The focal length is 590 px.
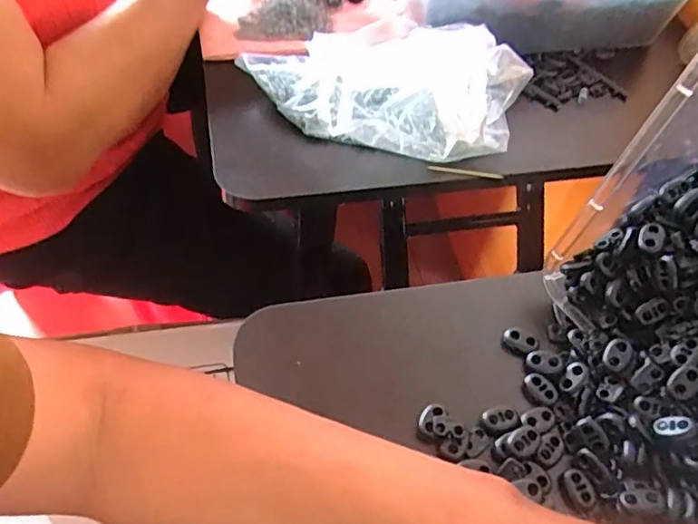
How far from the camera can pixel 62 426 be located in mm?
263

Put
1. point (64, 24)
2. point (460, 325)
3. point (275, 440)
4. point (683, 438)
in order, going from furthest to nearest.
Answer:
point (64, 24), point (460, 325), point (683, 438), point (275, 440)

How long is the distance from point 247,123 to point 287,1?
164mm

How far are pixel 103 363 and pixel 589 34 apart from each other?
0.514 meters

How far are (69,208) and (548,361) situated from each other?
52.8 cm

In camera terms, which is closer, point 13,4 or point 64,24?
point 13,4

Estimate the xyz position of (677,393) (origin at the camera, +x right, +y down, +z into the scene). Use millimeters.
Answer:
(180, 72, 323)

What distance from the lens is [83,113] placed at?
1.515ft

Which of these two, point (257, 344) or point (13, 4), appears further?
point (13, 4)

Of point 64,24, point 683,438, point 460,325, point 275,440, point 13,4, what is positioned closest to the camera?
point 275,440

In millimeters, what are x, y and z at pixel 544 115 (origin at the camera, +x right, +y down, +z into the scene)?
(176, -132, 532)

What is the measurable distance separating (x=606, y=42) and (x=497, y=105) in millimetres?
172

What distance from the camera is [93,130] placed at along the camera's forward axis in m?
0.473

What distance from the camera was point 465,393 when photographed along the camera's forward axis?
35.5 centimetres

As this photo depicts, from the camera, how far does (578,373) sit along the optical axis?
1.169 feet

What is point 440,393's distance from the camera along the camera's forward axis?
1.151 ft

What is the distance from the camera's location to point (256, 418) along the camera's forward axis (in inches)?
10.96

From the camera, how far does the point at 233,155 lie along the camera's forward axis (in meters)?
0.470

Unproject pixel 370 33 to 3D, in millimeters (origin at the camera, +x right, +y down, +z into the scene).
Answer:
(18, -196, 506)

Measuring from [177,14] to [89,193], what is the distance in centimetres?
24.9

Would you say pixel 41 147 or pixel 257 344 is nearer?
pixel 257 344

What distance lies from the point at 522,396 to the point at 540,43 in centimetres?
35.6

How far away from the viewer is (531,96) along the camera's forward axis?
530 mm
